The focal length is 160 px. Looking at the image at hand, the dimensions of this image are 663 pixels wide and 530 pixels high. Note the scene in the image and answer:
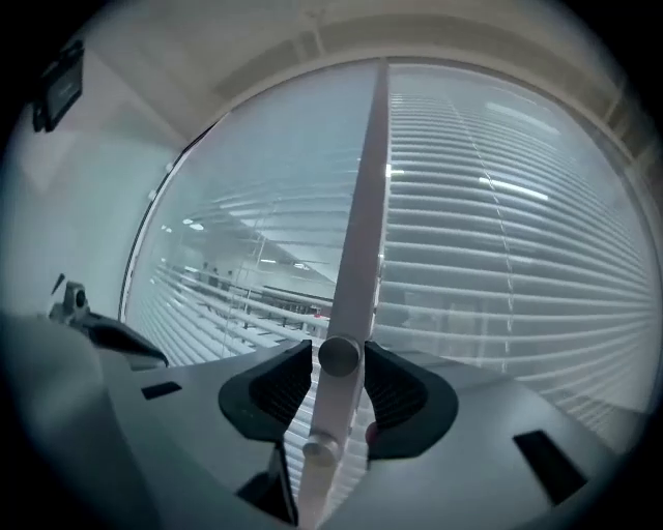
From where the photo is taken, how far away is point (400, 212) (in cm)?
15.7

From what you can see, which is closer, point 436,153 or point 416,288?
point 416,288

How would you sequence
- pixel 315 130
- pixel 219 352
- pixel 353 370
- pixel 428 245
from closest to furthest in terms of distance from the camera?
pixel 353 370, pixel 428 245, pixel 219 352, pixel 315 130

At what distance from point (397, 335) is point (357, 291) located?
0.181ft

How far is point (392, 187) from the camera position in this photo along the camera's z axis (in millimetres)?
168

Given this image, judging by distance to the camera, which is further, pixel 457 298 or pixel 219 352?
pixel 219 352

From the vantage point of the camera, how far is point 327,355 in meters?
0.113

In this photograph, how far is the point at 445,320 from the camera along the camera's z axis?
0.118 m

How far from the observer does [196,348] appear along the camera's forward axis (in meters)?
0.202

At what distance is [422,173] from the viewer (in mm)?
164

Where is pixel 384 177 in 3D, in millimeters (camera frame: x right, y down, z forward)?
(59, -96, 158)

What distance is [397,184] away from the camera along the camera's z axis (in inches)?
6.58

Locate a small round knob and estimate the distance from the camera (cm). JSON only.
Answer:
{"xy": [339, 356], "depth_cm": 11.2}

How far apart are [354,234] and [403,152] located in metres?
0.151

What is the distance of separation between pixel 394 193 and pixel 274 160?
259mm

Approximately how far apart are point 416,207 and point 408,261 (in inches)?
2.53

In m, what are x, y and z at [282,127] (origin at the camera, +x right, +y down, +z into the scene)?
(-0.131, -0.354, 0.324)

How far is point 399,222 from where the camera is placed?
15.4 cm
